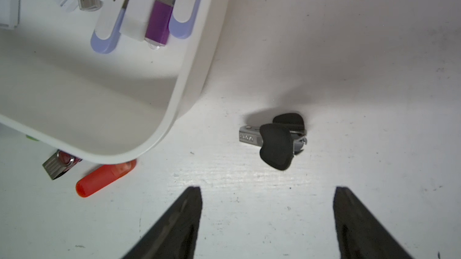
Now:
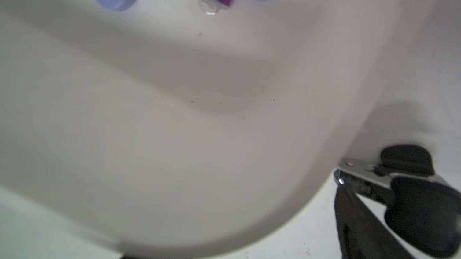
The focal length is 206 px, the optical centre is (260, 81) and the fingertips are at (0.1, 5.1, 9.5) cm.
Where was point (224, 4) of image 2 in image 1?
[161, 43]
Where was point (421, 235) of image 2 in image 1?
[274, 159]
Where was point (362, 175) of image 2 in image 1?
[250, 132]
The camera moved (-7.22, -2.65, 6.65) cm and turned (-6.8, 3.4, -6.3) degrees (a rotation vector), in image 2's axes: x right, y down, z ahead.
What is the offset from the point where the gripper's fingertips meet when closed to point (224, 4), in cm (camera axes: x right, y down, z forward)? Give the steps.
Match in image 1: (161, 43)
Lens distortion: small
With the camera's turn undone = (161, 43) rotated by (6.8, -3.4, 6.3) degrees = (148, 3)
Shift in x = 148 - 224 = -76 px
Pixels from centre = 148 - 260 = -112 px
Depth = (focal length * move right - pixels from centre * move ahead) / shift = (206 * (-7.22) - (-112) * 6.65) / (-76) = (-1487.32 - (-744.8)) / (-76) = -742.52 / (-76) = 9.8 cm
Right of the camera ~ -1.7 cm
Down from the camera ~ -3.5 cm
Offset = (right, down, depth) - fingertips = (-1.7, -3.5, 9.8) - (0.1, 5.1, 9.5) = (-1.8, -8.6, 0.3) cm
Between the fingers? no
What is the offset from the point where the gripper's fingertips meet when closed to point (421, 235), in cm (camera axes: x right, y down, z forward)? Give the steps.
Match in image 1: (274, 159)
Lens distortion: small
With the camera's turn undone = (274, 159) rotated by (6.8, -3.4, 6.3) degrees = (254, 132)
Shift in x = 254 - 421 = -167 px
Pixels from centre = 254 - 260 = -6 px
Depth = (focal length * move right - pixels from centre * move ahead) / shift = (206 * (-7.22) - (-6) * 6.65) / (-167) = (-1487.32 - (-39.9)) / (-167) = -1447.42 / (-167) = 8.7 cm
Right of the camera ~ 6.8 cm
Down from the camera ~ 6.1 cm
Offset = (right, down, depth) - fingertips = (6.8, 6.1, 8.7) - (0.1, 5.1, 9.5) = (6.7, 1.0, -0.8) cm
Between the fingers? no
